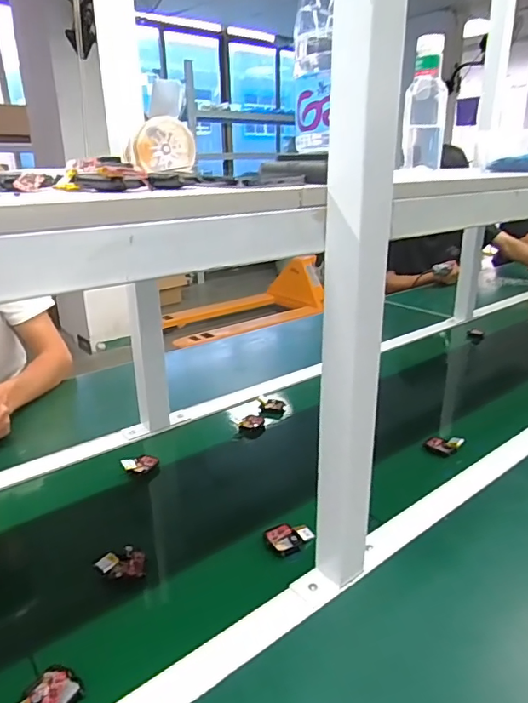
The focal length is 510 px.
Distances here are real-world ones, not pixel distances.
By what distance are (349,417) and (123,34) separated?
582 mm

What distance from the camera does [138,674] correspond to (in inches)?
18.80

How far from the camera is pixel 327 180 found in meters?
0.427

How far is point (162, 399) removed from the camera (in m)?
0.841

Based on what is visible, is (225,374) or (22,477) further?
(225,374)

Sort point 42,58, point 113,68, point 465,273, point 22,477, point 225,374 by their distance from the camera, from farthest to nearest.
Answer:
point 42,58 > point 465,273 > point 225,374 > point 22,477 > point 113,68

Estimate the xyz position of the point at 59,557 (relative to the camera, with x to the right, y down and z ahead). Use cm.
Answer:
(-42.7, 43.0, 105.4)

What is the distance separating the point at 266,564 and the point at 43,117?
8.481 ft

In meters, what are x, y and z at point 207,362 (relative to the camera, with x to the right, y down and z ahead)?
(-0.132, 0.027, 1.183)

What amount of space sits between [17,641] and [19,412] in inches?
16.49

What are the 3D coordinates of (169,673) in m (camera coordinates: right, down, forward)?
(-0.089, 0.302, 0.474)

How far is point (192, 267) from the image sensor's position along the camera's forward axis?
0.369m

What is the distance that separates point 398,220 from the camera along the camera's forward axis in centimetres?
80.0

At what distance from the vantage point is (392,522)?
4.129 feet

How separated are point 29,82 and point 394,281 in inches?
79.30

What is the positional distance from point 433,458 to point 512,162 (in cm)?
46.1

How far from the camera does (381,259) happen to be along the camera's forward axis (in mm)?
443

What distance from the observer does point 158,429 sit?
852 millimetres

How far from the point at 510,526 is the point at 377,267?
39.1 centimetres

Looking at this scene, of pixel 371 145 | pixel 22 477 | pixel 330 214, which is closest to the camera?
pixel 371 145

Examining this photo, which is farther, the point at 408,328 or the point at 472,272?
the point at 408,328

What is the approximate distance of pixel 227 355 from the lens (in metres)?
1.177

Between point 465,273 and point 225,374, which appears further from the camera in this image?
point 465,273
